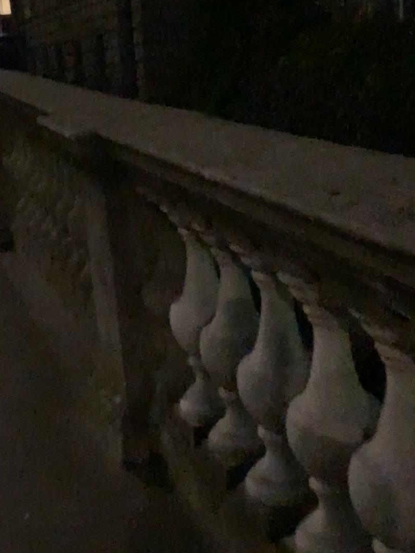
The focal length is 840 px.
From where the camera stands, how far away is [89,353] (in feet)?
11.8

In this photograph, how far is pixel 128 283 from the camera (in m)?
2.56

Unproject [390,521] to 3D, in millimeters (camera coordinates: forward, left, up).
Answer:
(1379, -306, -409)

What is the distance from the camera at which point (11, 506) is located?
2.49 metres

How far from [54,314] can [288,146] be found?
2.63 meters

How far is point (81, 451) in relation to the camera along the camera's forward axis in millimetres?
2806

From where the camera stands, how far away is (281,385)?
5.61ft

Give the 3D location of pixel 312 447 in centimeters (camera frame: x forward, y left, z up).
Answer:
(161, -20, -33)

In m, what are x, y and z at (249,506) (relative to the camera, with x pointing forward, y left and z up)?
(1.99, -0.10, -0.56)

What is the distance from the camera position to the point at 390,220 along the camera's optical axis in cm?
108

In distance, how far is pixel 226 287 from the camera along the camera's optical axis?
2.10 meters

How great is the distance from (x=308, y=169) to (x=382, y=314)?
34 cm

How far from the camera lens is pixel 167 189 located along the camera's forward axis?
6.82ft

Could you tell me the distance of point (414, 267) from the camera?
0.95m
